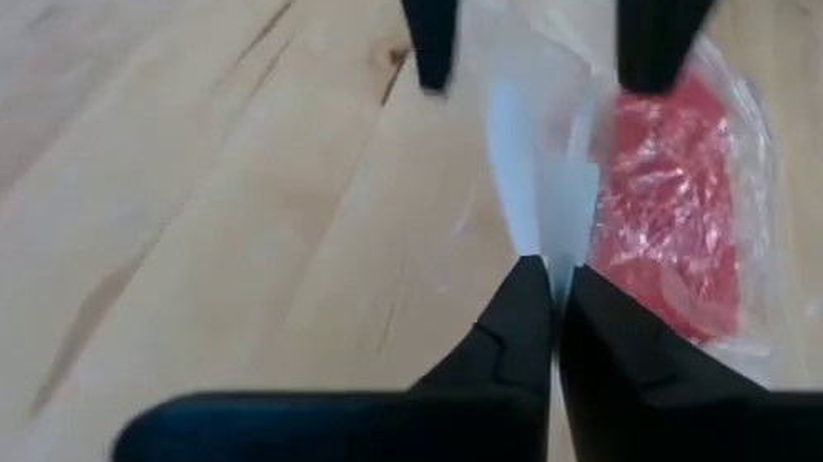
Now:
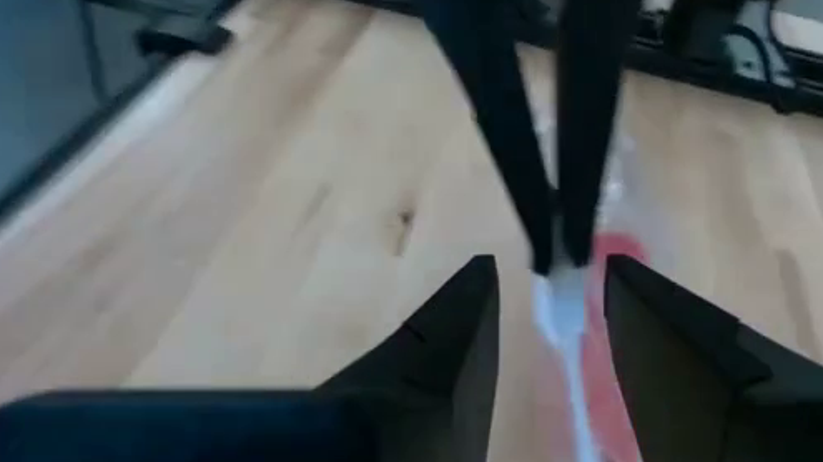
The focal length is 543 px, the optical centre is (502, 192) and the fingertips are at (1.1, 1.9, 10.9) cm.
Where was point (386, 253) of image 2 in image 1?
[369, 99]
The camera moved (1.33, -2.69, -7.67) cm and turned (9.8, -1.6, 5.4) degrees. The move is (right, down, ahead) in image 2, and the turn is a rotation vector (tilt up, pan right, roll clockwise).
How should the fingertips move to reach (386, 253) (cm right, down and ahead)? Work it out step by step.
Same point in image 1: (369, 99)
Lens distortion: small
Without the rotation = (369, 99) rotated by (-9.8, 1.6, -5.4) degrees = (383, 205)
Parallax in y = 205 - 253 = -48 px
Pixels from centre = 205 - 192 = 13 px
Depth = (focal length × move down - pixels from centre × move ahead) / parallax = (543 × (-2.69) - 13 × (-7.67)) / (-48) = (-1460.67 - (-99.71)) / (-48) = -1360.96 / (-48) = 28.4 cm
Right of the camera = (x - centre x) × depth / focal length = (386 - 502) × 28.4 / 543 = -6.1 cm
Down from the camera = (y - centre y) × depth / focal length = (253 - 192) × 28.4 / 543 = 3.2 cm
From the fingertips = (right, down, depth) - fingertips = (-6.1, 3.2, 28.4) - (1.1, 1.9, 10.9) = (-7.2, 1.3, 17.5) cm
If I closed now, would that point be between the fingertips? no
